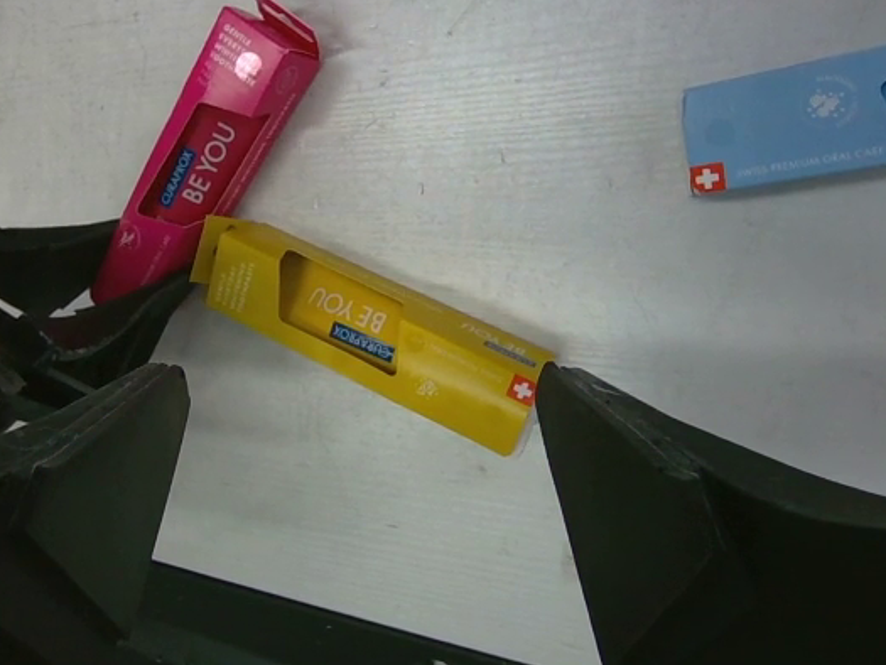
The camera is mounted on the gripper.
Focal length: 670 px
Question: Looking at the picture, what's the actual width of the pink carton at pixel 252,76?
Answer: 47 mm.

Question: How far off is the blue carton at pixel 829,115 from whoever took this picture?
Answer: 207 mm.

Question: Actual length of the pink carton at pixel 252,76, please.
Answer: 144 mm.

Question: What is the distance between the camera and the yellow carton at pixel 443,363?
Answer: 271 mm.

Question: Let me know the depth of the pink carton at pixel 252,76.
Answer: 293 mm.

